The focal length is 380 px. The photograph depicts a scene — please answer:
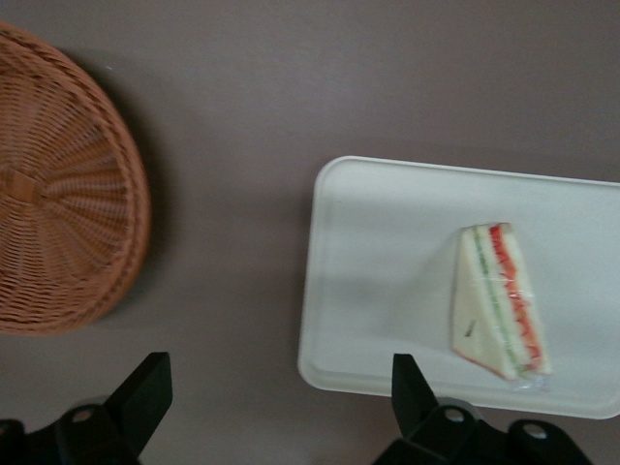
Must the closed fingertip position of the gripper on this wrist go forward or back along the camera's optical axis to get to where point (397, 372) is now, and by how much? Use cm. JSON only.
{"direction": "back", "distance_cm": 2.8}

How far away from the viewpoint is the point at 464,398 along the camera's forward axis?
0.434 meters

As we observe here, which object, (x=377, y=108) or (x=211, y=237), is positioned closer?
(x=377, y=108)

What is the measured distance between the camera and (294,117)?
36.2cm

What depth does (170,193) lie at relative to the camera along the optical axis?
1.271 feet

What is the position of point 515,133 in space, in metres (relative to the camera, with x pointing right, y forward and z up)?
(0.193, 0.354, 0.099)

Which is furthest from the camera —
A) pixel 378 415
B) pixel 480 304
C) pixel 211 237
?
pixel 378 415

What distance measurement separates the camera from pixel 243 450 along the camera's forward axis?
1.555 ft

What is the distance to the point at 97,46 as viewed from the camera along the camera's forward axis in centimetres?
35.3

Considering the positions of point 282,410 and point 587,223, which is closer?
point 587,223

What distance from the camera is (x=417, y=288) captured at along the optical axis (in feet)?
1.317

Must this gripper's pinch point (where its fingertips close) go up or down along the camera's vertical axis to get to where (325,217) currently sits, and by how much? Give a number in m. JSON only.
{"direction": "up", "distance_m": 0.073}

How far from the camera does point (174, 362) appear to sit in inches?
17.49

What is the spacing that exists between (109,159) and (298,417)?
35.8 centimetres

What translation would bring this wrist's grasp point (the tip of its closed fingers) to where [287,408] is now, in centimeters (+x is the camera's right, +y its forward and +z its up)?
(-1.9, 28.9, -15.4)

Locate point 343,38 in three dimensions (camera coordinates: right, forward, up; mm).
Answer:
(28, 341, 182)

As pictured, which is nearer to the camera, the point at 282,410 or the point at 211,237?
the point at 211,237

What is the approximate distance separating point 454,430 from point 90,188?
39.6cm

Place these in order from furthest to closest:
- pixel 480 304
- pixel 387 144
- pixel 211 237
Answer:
1. pixel 211 237
2. pixel 387 144
3. pixel 480 304

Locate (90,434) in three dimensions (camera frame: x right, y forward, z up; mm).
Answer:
(-57, 96, -51)

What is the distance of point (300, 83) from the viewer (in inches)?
13.93

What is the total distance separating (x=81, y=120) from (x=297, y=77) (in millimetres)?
212

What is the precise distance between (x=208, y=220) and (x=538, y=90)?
0.341 m

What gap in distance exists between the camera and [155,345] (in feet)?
1.440

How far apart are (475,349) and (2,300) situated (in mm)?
485

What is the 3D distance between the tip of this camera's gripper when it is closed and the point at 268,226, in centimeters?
24.0

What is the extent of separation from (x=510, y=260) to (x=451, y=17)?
0.738 ft
